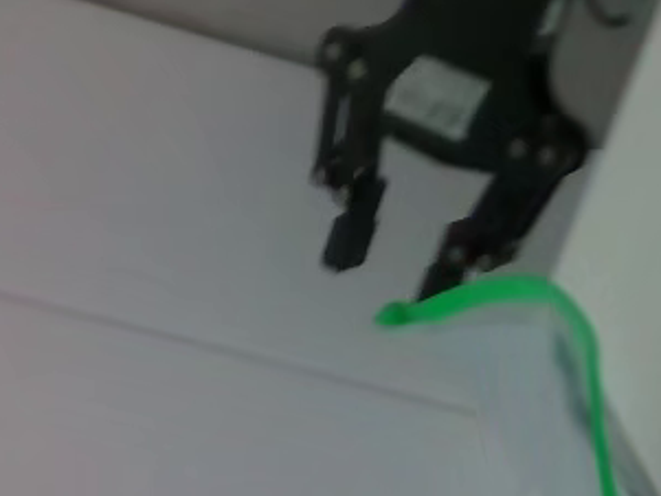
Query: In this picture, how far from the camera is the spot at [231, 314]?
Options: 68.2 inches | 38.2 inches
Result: 38.2 inches
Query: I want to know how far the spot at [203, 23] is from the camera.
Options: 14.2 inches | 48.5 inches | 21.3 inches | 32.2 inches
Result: 48.5 inches
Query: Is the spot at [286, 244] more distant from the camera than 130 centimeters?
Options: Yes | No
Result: No
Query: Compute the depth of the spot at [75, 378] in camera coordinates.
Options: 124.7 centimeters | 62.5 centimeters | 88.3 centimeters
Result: 88.3 centimeters
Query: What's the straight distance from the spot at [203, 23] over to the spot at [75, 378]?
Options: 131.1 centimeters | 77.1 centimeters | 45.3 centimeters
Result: 45.3 centimeters
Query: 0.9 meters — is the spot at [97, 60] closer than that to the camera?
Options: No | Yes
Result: No
